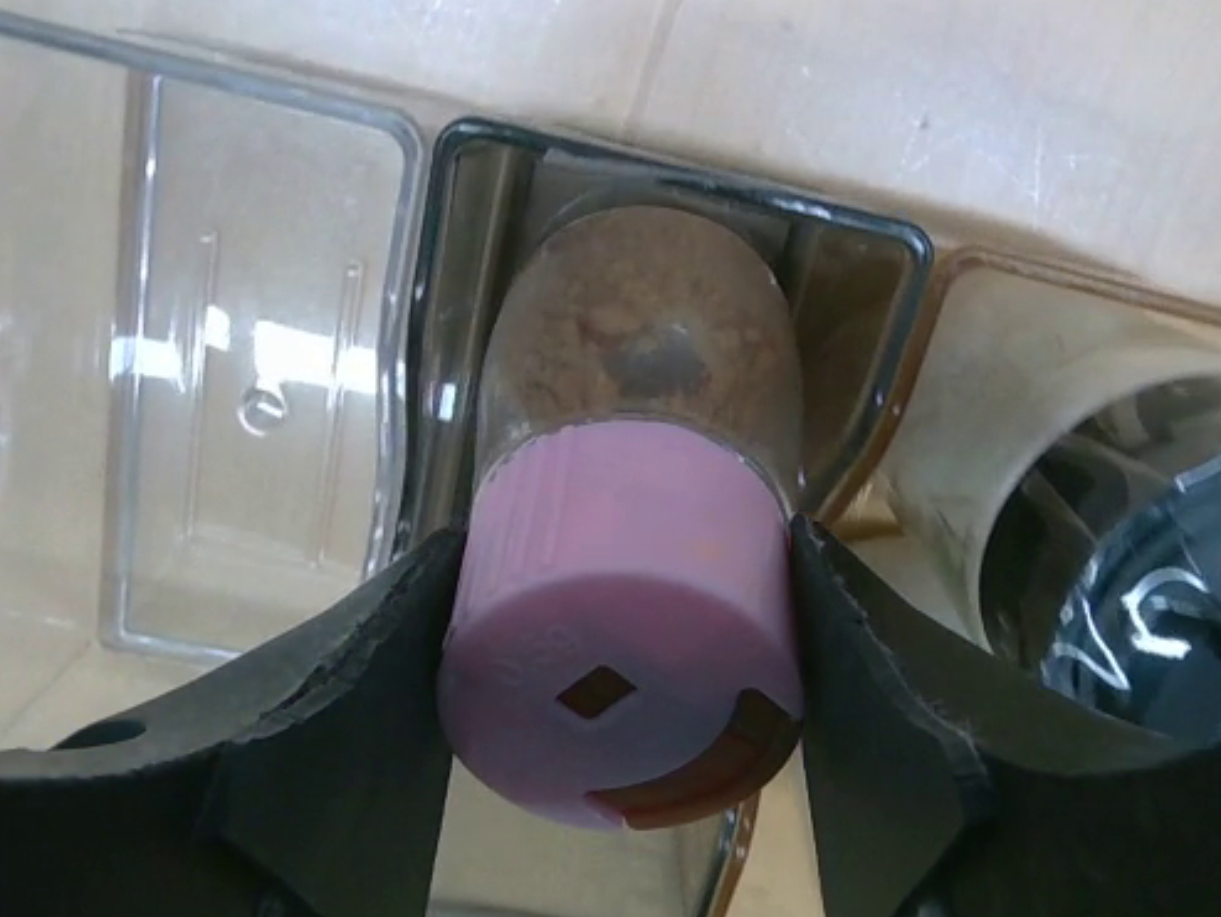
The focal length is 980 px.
The breadth of the pink-capped jar is about 0.041 m.
The longest visible dimension of the pink-capped jar is 0.095 m.
